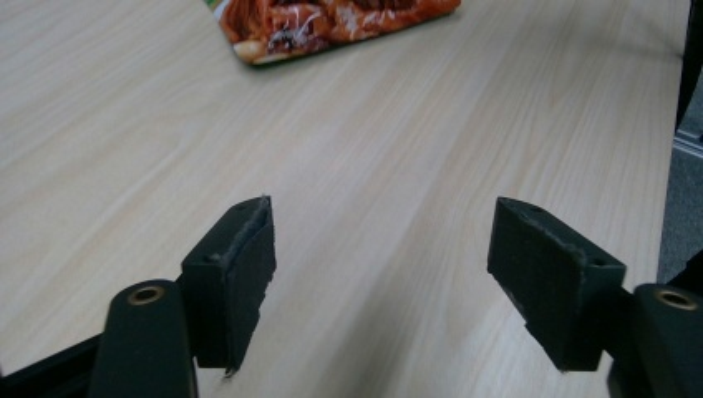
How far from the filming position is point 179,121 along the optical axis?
0.195 m

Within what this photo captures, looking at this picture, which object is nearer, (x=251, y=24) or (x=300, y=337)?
(x=300, y=337)

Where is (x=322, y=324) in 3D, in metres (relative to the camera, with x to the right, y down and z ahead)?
(-0.011, 0.050, 0.142)

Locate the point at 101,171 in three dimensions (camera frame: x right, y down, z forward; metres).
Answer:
(-0.123, -0.013, 0.176)

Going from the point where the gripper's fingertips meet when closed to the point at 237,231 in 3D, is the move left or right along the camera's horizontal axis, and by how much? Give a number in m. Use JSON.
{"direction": "left", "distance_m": 0.035}

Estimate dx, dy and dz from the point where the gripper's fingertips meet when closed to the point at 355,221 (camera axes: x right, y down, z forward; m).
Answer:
(-0.008, 0.004, 0.054)

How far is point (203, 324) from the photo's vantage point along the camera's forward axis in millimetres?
70

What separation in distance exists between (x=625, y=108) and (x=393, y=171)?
0.151 metres

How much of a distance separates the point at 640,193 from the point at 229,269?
204 millimetres

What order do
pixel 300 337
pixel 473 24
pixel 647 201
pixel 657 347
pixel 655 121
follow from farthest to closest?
1. pixel 473 24
2. pixel 655 121
3. pixel 647 201
4. pixel 300 337
5. pixel 657 347

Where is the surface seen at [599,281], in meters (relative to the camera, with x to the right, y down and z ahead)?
(0.047, 0.016, 0.067)

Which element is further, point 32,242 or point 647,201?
point 647,201

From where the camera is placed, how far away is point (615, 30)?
0.254 m

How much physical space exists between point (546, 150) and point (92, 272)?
0.226 metres

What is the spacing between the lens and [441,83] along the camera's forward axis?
8.57 inches

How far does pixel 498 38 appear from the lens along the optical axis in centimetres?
24.4

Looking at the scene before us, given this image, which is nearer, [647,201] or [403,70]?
[647,201]

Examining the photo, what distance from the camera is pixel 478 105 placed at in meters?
0.209

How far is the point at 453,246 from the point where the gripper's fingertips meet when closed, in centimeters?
6.3

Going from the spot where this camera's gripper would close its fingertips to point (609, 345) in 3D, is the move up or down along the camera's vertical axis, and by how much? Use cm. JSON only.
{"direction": "down", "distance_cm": 2.2}

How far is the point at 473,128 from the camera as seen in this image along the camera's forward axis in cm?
20.0

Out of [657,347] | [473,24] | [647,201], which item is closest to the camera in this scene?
[657,347]

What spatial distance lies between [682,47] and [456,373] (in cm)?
27.7

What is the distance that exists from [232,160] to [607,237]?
18.5 centimetres

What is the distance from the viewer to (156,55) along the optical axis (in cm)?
22.3

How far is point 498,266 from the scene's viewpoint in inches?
3.83

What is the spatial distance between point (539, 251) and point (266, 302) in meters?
0.105
